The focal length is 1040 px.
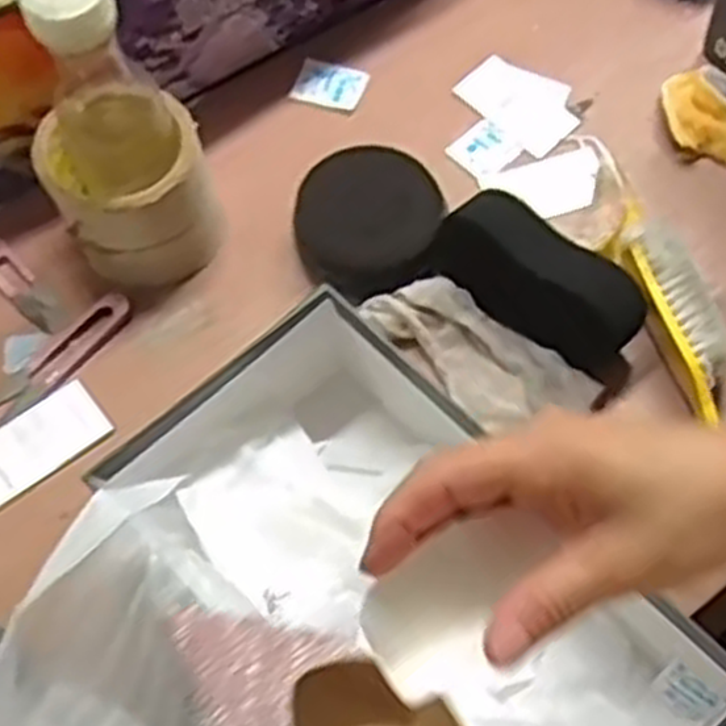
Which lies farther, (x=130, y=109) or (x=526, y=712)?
(x=130, y=109)

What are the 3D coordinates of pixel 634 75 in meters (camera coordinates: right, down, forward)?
(0.185, -0.193, 0.703)

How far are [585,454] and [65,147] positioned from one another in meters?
0.39

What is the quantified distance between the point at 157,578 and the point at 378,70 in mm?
397

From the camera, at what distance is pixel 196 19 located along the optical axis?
26.04 inches

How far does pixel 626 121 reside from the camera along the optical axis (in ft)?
2.24

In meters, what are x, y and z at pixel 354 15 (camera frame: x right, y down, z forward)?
(-0.003, -0.237, 0.741)

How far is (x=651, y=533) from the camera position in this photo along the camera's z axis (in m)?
0.33

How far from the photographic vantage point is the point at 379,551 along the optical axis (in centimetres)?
34.5

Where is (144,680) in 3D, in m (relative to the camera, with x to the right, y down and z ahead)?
(-0.098, 0.144, 0.475)

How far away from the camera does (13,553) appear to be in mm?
588

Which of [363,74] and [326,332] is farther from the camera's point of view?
[363,74]

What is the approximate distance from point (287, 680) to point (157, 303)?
0.34 m

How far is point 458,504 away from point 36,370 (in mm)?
375

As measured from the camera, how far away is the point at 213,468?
22.07 inches

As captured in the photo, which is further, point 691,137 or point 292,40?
point 292,40

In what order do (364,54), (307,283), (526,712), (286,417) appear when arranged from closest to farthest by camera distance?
1. (526,712)
2. (286,417)
3. (307,283)
4. (364,54)

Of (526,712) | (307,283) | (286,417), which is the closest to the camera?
(526,712)

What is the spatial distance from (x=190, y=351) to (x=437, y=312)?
0.492 ft

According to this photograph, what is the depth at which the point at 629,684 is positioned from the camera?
1.680 feet

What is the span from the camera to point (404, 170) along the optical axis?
64.1 cm

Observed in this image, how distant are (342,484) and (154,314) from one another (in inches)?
6.72

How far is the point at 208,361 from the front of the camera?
25.21 inches
